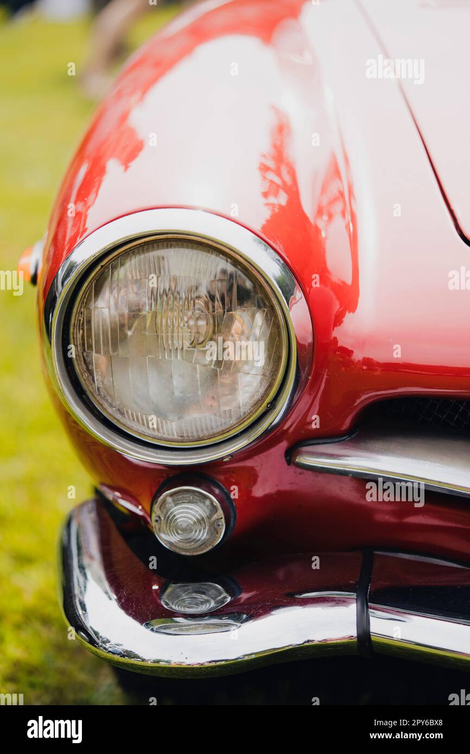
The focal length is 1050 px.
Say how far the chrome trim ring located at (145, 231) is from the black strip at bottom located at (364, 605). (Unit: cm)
36.5 cm
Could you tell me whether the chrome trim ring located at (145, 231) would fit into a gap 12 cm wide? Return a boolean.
false
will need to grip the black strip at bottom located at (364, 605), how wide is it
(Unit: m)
0.010 m
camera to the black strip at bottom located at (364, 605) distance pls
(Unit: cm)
88.9 cm
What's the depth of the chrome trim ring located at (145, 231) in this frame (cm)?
87.9 cm
